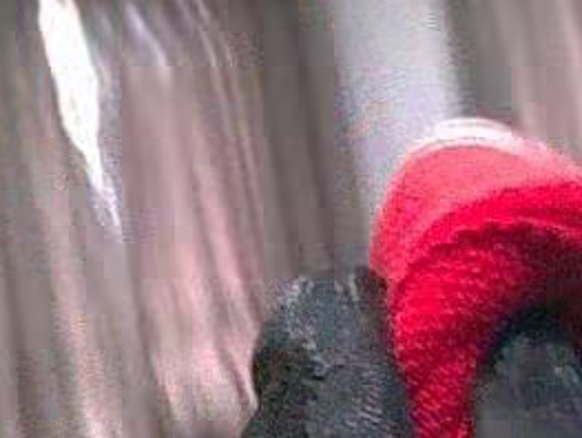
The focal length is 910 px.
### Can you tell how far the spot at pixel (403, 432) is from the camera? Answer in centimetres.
6 centimetres.

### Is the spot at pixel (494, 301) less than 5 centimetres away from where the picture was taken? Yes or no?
No.

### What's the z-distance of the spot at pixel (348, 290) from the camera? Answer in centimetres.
8 centimetres.

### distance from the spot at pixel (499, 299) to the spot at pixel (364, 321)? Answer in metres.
0.01 metres.

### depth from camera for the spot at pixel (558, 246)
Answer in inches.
3 inches.

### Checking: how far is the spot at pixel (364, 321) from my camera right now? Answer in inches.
3 inches.

